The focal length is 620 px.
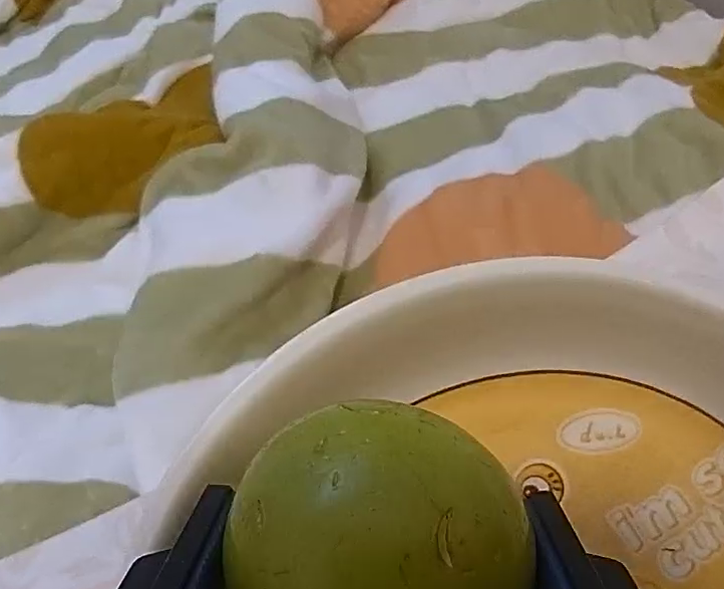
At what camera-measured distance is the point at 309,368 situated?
0.138 metres

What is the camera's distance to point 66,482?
315mm

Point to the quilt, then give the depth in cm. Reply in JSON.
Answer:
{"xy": [4, 232], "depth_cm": 42.8}

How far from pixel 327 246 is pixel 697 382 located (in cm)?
26.6

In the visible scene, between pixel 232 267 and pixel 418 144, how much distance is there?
0.216 meters

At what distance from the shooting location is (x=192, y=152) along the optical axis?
40.9 cm

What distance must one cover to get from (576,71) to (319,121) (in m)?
0.270

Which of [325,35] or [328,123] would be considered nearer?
[328,123]

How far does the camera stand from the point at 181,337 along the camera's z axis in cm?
33.9

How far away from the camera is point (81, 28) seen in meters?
0.631

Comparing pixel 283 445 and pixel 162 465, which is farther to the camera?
pixel 162 465

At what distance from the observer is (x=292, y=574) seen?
0.273 feet

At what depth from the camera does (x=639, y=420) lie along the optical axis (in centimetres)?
15.4

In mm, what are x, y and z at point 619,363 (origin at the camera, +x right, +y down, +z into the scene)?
(70, 18, 157)

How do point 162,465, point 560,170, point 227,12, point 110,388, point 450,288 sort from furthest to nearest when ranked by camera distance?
point 227,12
point 560,170
point 110,388
point 162,465
point 450,288

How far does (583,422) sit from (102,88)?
570mm

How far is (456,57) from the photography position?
1.908 ft

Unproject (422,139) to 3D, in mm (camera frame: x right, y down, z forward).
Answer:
(49, -129, 502)
